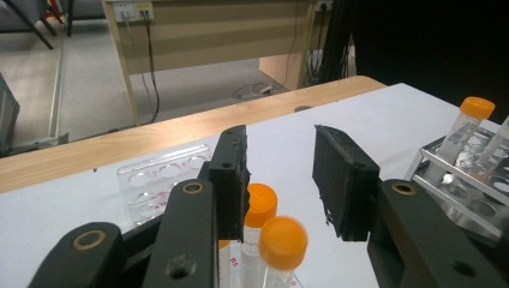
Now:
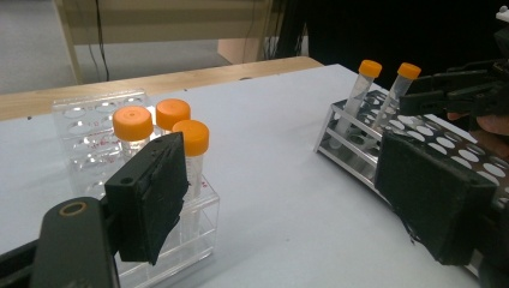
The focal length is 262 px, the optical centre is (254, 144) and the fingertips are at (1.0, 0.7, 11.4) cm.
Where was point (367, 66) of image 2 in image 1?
[474, 106]
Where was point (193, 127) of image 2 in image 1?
[287, 237]
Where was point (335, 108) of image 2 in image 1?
[425, 153]
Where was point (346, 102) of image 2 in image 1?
[440, 145]
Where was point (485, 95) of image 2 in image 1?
out of view
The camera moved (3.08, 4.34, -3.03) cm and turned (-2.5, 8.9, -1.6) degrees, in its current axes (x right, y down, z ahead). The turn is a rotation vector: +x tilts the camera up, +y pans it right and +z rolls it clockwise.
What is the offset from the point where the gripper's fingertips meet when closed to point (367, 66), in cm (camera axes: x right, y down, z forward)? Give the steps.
In image 1: (474, 106)
Lens distortion: small
Corrected for the turn = (474, 106) rotated by (2.5, -8.9, 1.6) degrees = (414, 104)
Shift in x = 414 - 367 = 47 px
Pixels from centre = 414 - 254 = 160 px
Depth = (focal length × move right - pixels from centre × move ahead) / shift = (262 × 3.08 - 160 × (-3.03)) / 47 = (806.96 - (-484.8)) / 47 = 1291.76 / 47 = 27.5 cm
Right of the camera ≈ 12.0 cm
Down from the camera ≈ -8.2 cm
Offset = (right, down, depth) - fingertips = (12.0, -8.2, 27.5) - (1.0, 0.7, 11.4) = (11.0, -8.9, 16.1) cm
Would the fingertips close on that exact spot? no
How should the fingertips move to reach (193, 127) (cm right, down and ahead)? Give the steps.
In image 1: (287, 237)
Lens distortion: small
Corrected for the turn = (287, 237) rotated by (2.5, -8.9, 1.6) degrees = (244, 224)
Shift in y = 224 - 127 = 97 px
Pixels from centre = 224 - 144 = 80 px
Depth = (focal length × move down - pixels from centre × move ahead) / shift = (262 × 4.34 - 80 × (-3.03)) / 97 = (1137.08 - (-242.4)) / 97 = 1379.48 / 97 = 14.2 cm
Right of the camera = (x - centre x) × depth / focal length = (193 - 254) × 14.2 / 262 = -3.3 cm
Down from the camera = (y - centre y) × depth / focal length = (127 - 144) × 14.2 / 262 = -0.9 cm
Offset = (right, down, depth) - fingertips = (-3.3, -0.9, 14.2) - (1.0, 0.7, 11.4) = (-4.3, -1.6, 2.8) cm
Would the fingertips close on that exact spot? no
